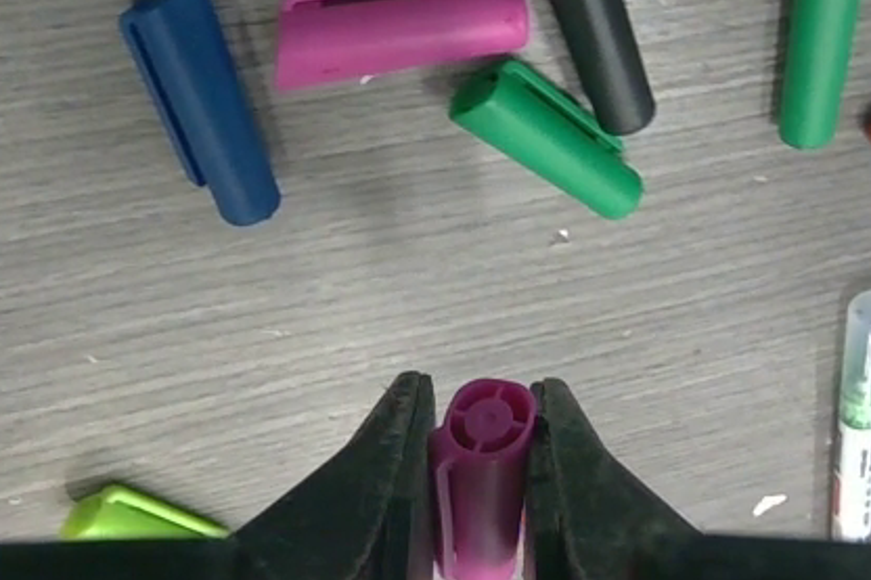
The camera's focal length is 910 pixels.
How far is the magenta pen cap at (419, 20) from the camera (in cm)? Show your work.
Real span ~ 3.9 cm
Opposite edges: (279, 41), (525, 5)
Apparent span = sqrt((525 - 279)**2 + (41 - 5)**2) = 249 px
Distance from the camera = focal length * real span / apparent span = 910 * 3.9 / 249 = 14.3 cm
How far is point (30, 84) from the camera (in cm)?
14.1
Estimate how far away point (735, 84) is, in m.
0.176
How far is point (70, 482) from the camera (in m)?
0.193
